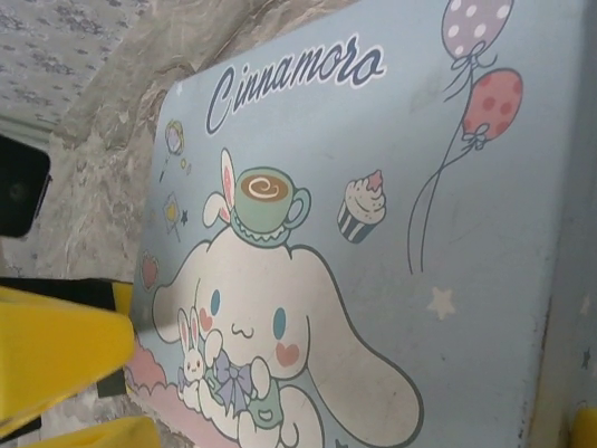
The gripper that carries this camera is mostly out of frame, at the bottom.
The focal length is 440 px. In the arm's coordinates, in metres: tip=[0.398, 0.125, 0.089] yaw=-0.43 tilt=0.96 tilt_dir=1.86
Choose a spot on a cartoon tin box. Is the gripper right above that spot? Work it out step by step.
Cartoon tin box: pixel (395, 206)
Going straight down, the gripper lands at: (363, 433)
Offset right in the image ≈ 0.014 m
Offset up in the image ≈ 0.047 m
Image right, in the arm's axes = (cos(yaw), sin(yaw)) = (cos(-0.43), sin(-0.43)) = (0.909, -0.417)
Image up, in the arm's axes = (-sin(yaw), cos(yaw)) = (0.417, 0.909)
Move = offset right × image right + offset up × image up = 0.014 × (0.909, -0.417) + 0.047 × (0.417, 0.909) = (0.032, 0.037) m
Target = tip + move = (0.398, 0.125) + (0.032, 0.037) = (0.430, 0.162) m
Distance to move = √(0.032² + 0.037²) = 0.049 m
Lined up (within 0.02 m)? 0.049 ≥ 0.02, so no
